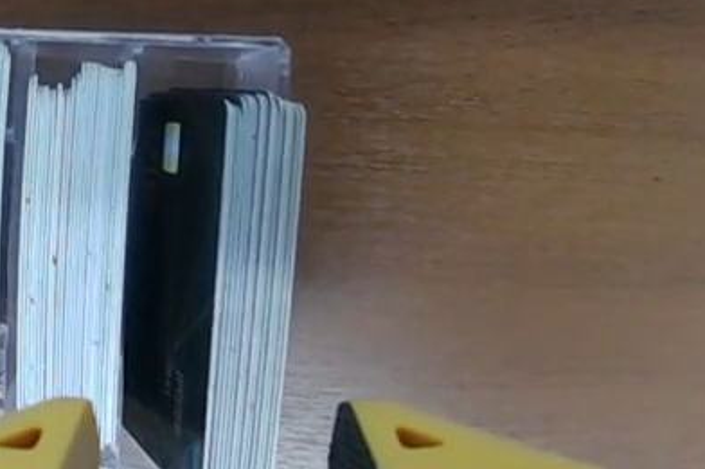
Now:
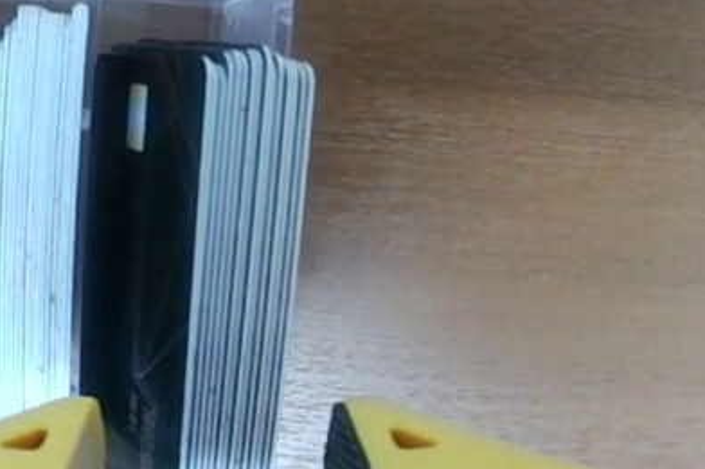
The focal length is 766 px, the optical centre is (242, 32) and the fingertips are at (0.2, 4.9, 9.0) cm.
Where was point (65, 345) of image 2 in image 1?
[117, 324]
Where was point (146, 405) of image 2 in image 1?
[179, 370]
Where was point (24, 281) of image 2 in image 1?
[85, 272]
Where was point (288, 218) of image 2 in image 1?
[288, 225]
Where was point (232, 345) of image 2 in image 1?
[247, 324]
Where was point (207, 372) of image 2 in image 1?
[228, 348]
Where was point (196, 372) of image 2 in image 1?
[219, 349]
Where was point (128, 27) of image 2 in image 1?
[161, 79]
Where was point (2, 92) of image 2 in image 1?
[70, 127]
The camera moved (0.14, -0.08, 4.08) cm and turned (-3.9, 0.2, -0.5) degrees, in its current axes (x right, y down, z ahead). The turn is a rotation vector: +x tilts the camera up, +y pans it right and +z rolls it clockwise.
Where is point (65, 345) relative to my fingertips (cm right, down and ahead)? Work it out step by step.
In image 1: (117, 324)
Lens distortion: small
Corrected for the turn = (117, 324) rotated by (3.9, -0.2, 0.5) degrees = (115, 265)
Shift in y = 265 − 345 = -80 px
Pixels from centre = 265 − 32 = 233 px
Depth = (focal length × move down − pixels from centre × move ahead) / shift = (766 × (-0.08) − 233 × 4.08) / (-80) = (-61.28 − 950.64) / (-80) = -1011.92 / (-80) = 12.6 cm
Right of the camera ≈ -3.2 cm
Down from the camera ≈ 5.6 cm
Offset = (right, down, depth) − fingertips = (-3.2, 5.6, 12.6) − (0.2, 4.9, 9.0) = (-3.4, 0.7, 3.6) cm
Would closing now pinch that exact spot? no
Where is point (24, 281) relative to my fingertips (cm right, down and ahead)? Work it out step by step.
In image 1: (85, 272)
Lens distortion: small
Corrected for the turn = (85, 272) rotated by (3.9, -0.2, 0.5) degrees = (83, 215)
Shift in y = 215 − 281 = -66 px
Pixels from centre = 215 − 32 = 183 px
Depth = (focal length × move down − pixels from centre × move ahead) / shift = (766 × (-0.08) − 183 × 4.08) / (-66) = (-61.28 − 746.64) / (-66) = -807.92 / (-66) = 12.2 cm
Right of the camera ≈ -3.7 cm
Down from the camera ≈ 4.3 cm
Offset = (right, down, depth) − fingertips = (-3.7, 4.3, 12.2) − (0.2, 4.9, 9.0) = (-3.9, -0.6, 3.2) cm
Would closing now pinch that exact spot? no
